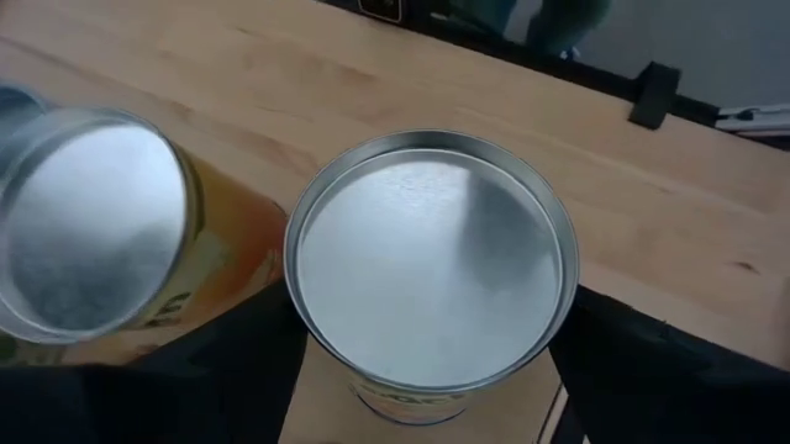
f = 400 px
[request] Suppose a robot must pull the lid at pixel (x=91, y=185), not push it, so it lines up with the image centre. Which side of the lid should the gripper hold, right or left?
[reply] right
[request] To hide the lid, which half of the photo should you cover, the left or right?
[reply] left
